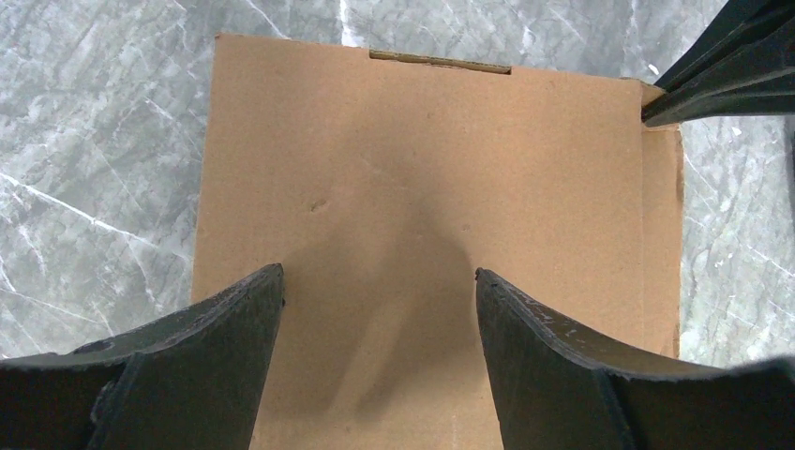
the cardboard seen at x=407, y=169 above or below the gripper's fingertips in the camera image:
Above.
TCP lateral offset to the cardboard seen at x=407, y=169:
0.4 inches right.
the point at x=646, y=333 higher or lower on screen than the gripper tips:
Lower.
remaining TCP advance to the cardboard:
1.5 inches.
